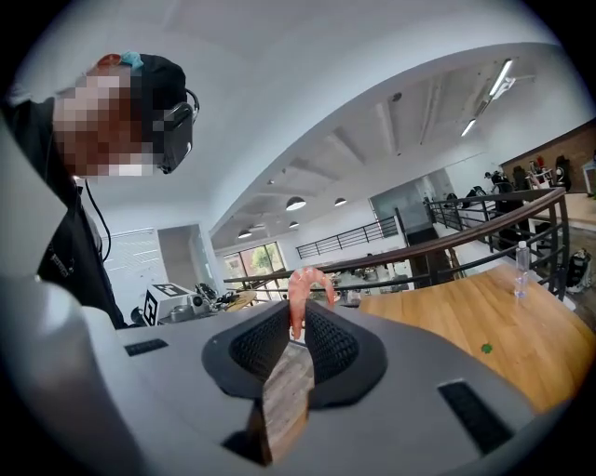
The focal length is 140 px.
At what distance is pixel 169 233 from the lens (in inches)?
84.89

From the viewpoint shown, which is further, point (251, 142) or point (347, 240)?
point (347, 240)

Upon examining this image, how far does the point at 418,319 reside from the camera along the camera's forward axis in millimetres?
472

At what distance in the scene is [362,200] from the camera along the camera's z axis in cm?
533.6

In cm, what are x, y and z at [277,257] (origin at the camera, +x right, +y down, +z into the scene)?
(-102.4, 103.6, 744.6)

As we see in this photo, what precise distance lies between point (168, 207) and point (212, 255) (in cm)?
124.5

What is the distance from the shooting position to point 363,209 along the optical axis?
5386 mm

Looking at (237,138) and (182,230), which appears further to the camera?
(182,230)

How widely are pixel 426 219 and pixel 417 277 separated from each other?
5288mm

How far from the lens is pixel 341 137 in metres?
3.041

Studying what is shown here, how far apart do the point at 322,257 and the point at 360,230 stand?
2.298m

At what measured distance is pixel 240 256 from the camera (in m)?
6.120

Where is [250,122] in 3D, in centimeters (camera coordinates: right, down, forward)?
(-58.6, -145.0, 142.4)

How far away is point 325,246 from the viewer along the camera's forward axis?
6.762m

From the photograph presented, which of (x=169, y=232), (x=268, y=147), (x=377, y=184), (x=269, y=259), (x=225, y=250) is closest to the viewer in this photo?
(x=268, y=147)

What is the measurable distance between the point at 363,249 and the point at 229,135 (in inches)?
227.25

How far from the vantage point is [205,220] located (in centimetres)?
252.1

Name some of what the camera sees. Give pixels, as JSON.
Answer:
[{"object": "pink shrimp", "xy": [303, 284]}]
